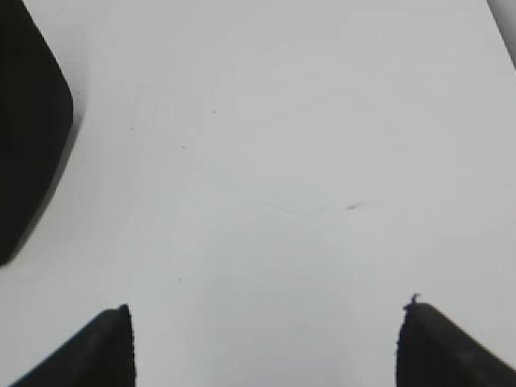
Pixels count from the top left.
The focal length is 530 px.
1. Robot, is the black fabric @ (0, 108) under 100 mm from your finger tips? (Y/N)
N
